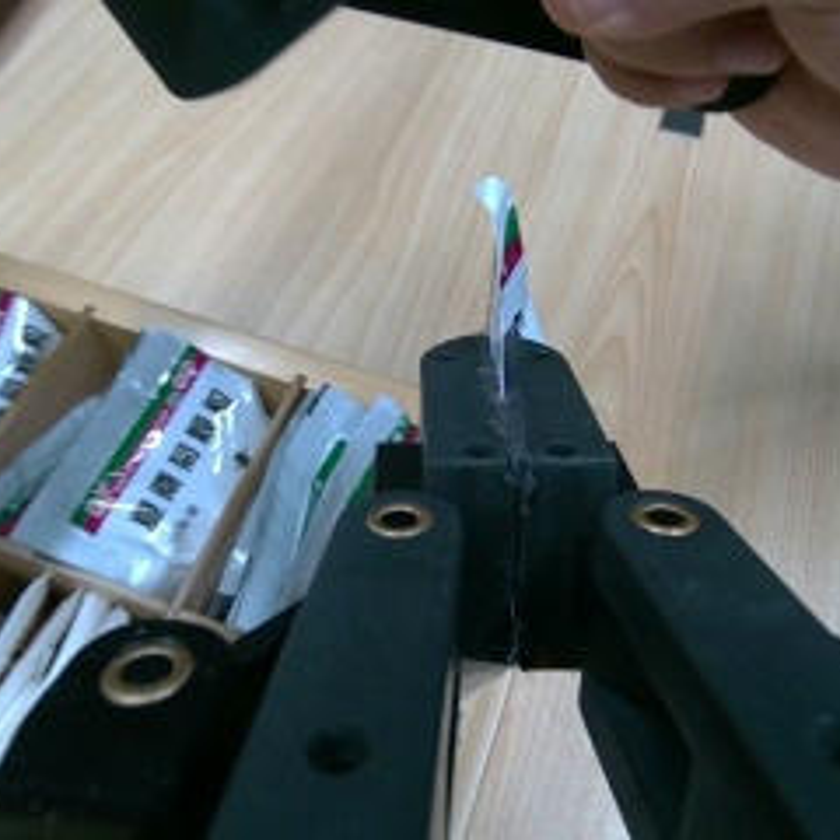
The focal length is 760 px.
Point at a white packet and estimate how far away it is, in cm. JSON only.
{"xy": [120, 516], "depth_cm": 19.5}
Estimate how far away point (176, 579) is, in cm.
19.4
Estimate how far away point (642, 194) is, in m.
0.362
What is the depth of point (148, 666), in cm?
6.1
